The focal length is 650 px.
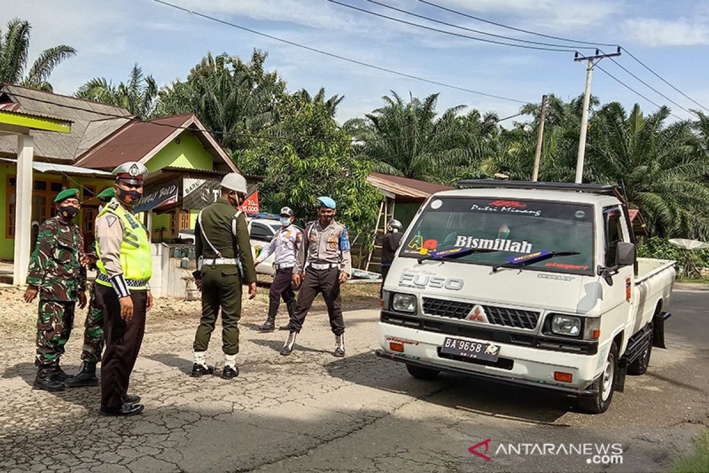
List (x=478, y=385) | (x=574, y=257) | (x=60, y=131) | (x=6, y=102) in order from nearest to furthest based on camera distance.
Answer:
1. (x=574, y=257)
2. (x=478, y=385)
3. (x=60, y=131)
4. (x=6, y=102)

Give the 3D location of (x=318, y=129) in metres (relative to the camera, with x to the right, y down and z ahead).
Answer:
(-1.10, -3.29, 20.06)

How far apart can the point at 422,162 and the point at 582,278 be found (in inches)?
978

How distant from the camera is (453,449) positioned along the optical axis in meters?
4.69

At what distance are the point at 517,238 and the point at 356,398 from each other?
6.74ft

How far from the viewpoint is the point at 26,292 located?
5.67m

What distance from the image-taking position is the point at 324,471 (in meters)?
4.13

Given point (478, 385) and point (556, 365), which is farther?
point (478, 385)

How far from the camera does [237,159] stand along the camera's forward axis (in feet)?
83.1

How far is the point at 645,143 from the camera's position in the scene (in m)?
27.5

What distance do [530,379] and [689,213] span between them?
27490 mm

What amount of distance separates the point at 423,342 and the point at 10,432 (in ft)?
10.6

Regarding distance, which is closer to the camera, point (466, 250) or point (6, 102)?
point (466, 250)

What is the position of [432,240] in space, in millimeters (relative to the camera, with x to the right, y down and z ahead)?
(749, 37, 6223)

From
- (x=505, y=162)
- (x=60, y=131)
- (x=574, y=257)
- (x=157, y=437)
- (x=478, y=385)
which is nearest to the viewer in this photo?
(x=157, y=437)

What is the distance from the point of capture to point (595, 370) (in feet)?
17.1

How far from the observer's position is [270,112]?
30828mm

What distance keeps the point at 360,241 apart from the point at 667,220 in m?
15.0

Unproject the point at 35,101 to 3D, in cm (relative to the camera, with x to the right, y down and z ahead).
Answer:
(-966, -409, 1970)

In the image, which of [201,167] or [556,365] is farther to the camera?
[201,167]

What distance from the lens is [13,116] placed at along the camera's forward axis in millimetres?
12141

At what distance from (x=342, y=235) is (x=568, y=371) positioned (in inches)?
131

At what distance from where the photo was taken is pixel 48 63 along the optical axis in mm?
26828
